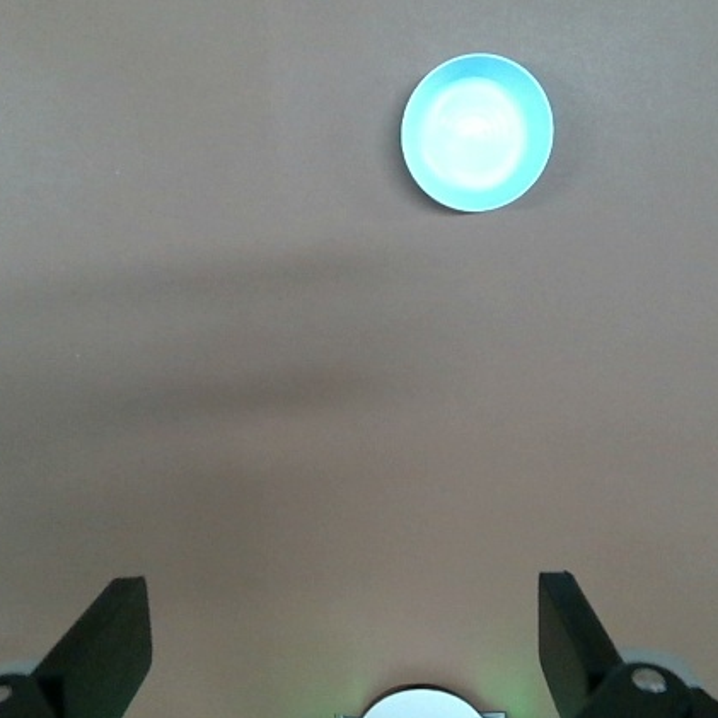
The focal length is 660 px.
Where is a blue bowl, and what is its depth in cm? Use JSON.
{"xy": [480, 130], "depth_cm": 55.3}
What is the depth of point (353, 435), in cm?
63.3
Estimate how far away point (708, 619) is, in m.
0.674
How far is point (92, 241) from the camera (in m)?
0.591
